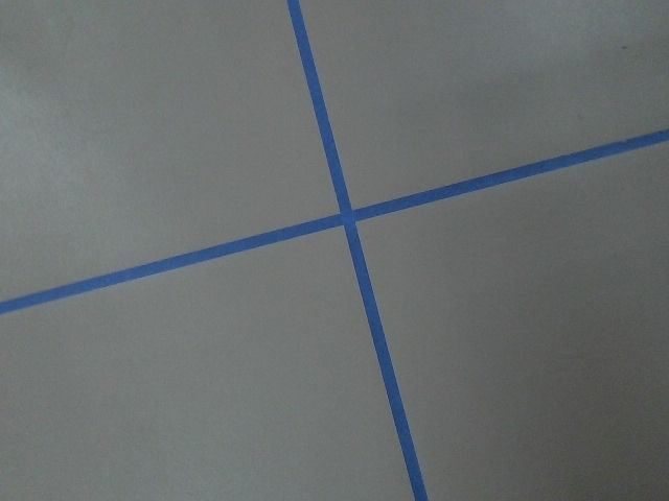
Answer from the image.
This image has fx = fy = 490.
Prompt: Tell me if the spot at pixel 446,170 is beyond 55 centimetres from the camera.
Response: nope

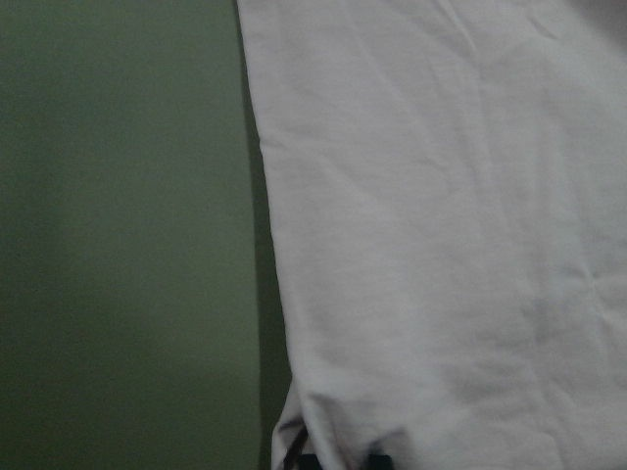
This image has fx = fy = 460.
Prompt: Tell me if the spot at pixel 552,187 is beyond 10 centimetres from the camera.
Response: yep

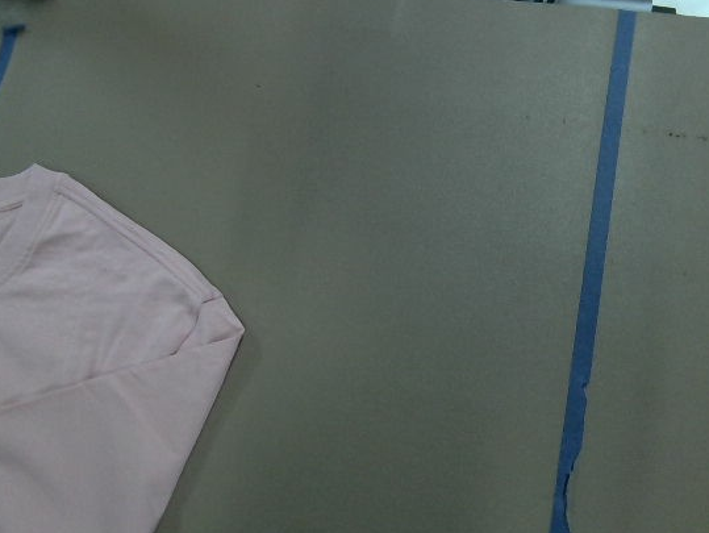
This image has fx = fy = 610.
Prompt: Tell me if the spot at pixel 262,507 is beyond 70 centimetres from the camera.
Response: nope

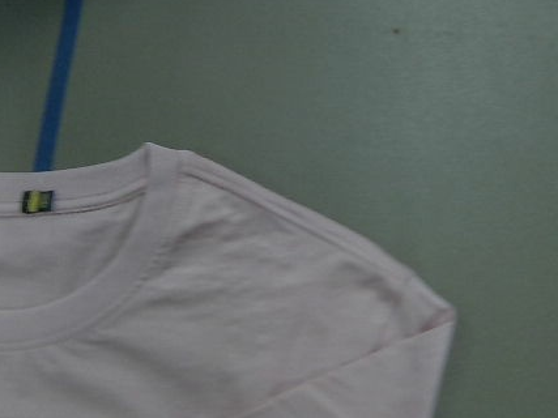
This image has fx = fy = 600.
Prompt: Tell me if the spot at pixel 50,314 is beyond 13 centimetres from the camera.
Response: yep

